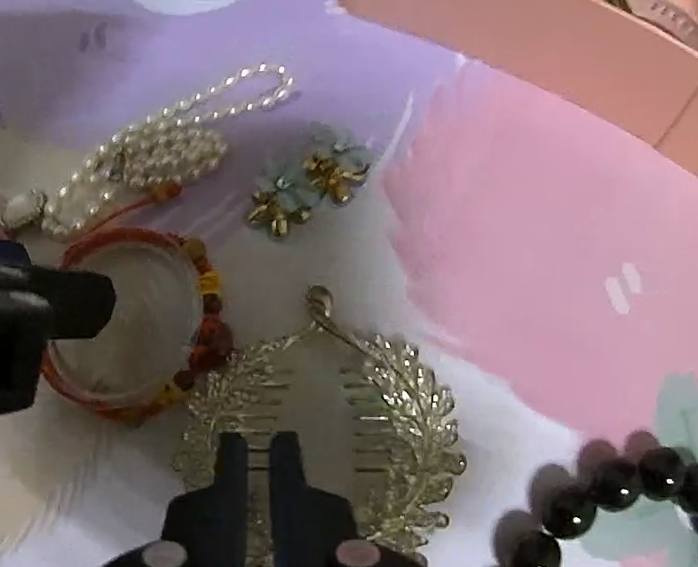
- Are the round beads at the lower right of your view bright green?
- No, they are black.
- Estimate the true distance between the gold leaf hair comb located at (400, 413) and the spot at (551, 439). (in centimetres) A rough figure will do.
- ~4 cm
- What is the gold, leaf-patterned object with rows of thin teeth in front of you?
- A hair comb or clip
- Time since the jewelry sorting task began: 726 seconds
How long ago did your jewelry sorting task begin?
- The jewelry sorting task began 726 seconds ago.
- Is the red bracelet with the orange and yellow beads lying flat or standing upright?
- Flat
